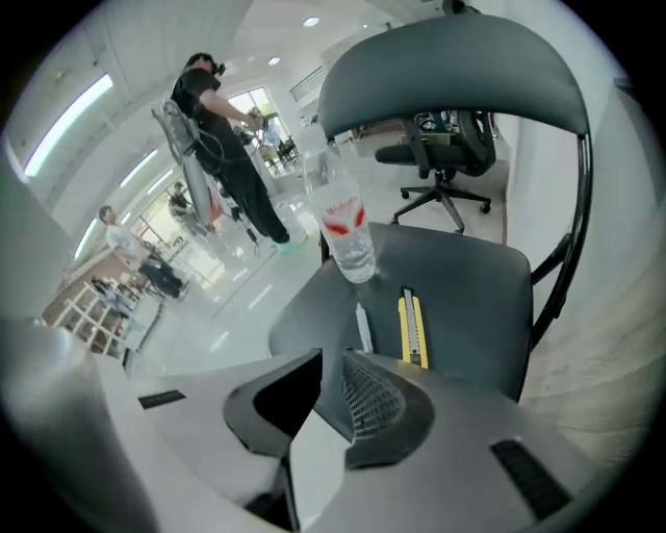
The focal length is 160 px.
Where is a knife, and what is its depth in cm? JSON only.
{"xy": [411, 327], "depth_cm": 18.5}
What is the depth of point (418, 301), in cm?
21.0
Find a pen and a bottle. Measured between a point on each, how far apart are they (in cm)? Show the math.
Pen: pixel (362, 327), depth ≈ 20.9 cm
Bottle: pixel (347, 234), depth ≈ 19.2 cm
Difference across the image ≈ 12.6 cm
Depth difference = 20.9 - 19.2 = 1.7 cm
Distance = sqrt(difference across the image^2 + depth difference^2) = sqrt(12.6^2 + 1.7^2) = 12.7 cm
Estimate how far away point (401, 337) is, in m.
0.19
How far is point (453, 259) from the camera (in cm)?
22.6
